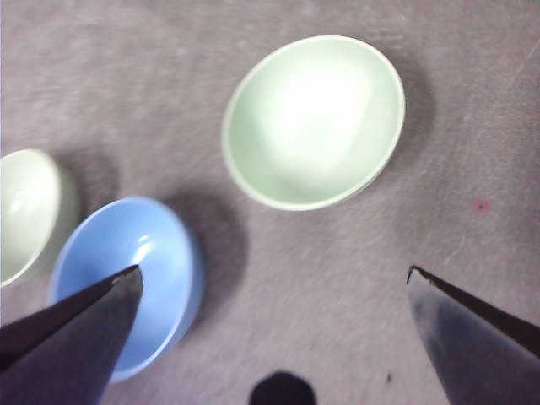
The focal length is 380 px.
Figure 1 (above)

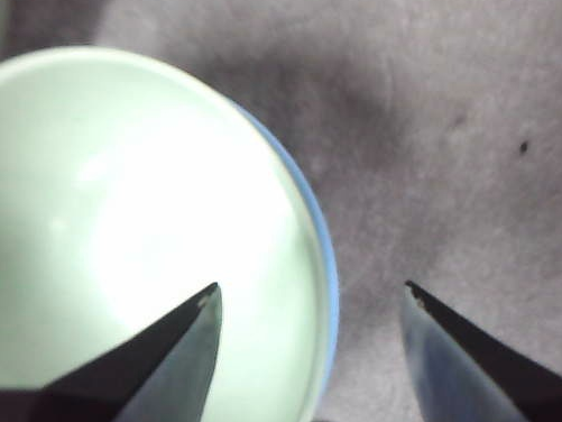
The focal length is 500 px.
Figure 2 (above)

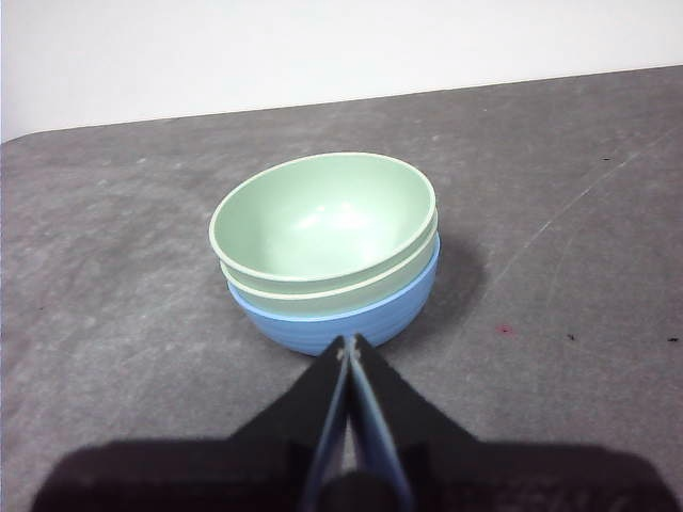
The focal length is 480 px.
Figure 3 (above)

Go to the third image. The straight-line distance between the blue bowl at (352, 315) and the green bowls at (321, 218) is 0.13 meters.
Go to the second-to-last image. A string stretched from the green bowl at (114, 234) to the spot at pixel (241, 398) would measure 0.08 meters.
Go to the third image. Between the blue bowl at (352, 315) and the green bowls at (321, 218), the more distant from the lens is the green bowls.
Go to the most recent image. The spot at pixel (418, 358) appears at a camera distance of 0.29 meters.
